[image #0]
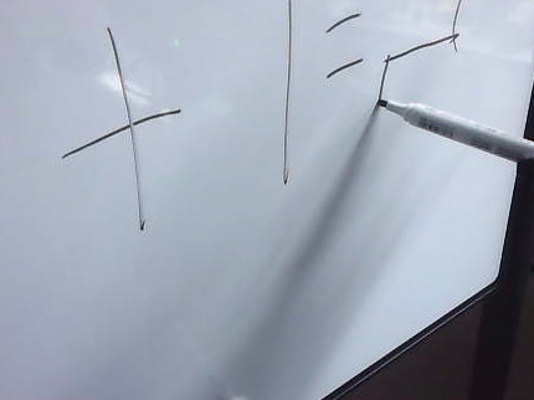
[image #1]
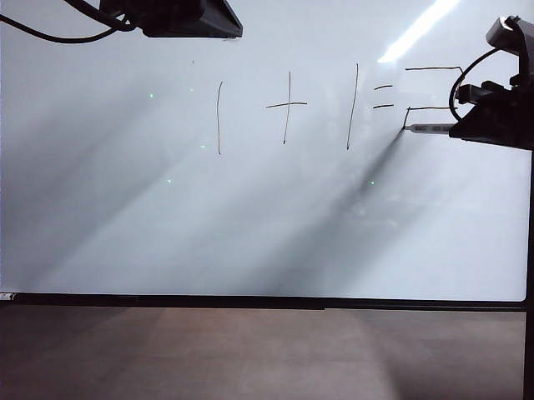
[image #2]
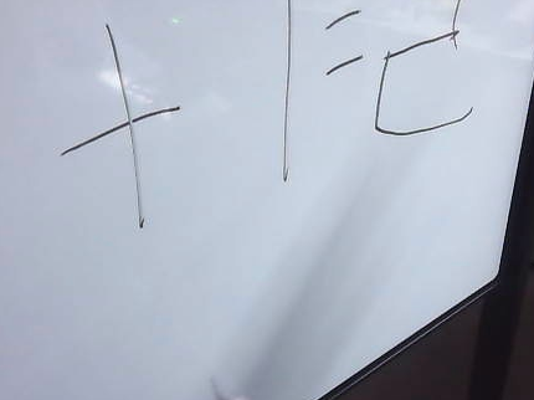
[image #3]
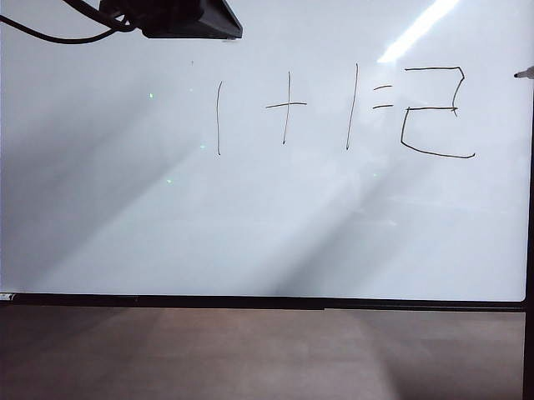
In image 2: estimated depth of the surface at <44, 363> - 31.4 cm
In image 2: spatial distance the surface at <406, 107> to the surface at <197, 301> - 19.9 cm
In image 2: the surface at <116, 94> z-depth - 27.7 cm
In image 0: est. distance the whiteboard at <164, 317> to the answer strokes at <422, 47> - 24.9 cm
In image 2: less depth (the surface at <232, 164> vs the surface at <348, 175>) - the surface at <232, 164>
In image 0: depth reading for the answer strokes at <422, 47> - 38.6 cm
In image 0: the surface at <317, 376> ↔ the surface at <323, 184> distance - 18.1 cm
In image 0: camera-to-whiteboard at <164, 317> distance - 34.9 cm
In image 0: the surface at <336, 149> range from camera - 37.7 cm
